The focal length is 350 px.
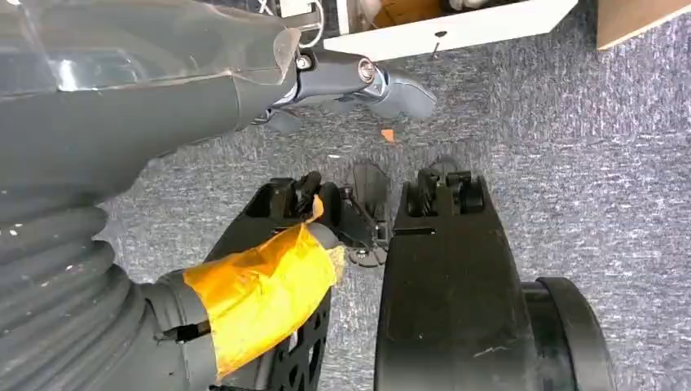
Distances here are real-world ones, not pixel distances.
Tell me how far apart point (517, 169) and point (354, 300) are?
51.4cm

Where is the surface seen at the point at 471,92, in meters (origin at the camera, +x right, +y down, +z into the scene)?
(0.248, -0.216, 0.718)

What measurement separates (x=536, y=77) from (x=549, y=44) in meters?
0.06

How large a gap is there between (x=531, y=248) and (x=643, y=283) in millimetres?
225

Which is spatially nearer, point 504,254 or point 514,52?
point 504,254

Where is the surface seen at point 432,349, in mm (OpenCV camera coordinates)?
(51, 97, 220)

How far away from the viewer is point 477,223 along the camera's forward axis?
0.971 ft

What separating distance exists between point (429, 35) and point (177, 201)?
0.76 m

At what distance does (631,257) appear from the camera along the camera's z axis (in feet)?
2.31

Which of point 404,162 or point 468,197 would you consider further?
point 404,162

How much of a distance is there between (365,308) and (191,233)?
517 mm

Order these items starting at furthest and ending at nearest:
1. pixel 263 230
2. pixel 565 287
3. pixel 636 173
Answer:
pixel 636 173, pixel 263 230, pixel 565 287

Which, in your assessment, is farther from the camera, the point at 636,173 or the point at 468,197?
the point at 636,173

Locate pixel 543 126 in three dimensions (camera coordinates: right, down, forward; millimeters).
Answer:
(386, -142, 697)

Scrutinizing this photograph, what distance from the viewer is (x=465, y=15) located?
556 mm

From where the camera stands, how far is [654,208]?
678 millimetres

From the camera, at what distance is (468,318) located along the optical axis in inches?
8.96

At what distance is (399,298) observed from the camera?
0.25 meters

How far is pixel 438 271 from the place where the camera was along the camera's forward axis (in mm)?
263

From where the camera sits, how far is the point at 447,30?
0.61 metres

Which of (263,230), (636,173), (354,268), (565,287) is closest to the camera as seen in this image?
(565,287)

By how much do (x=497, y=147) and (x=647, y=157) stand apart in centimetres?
27.4

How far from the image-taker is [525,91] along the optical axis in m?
0.69
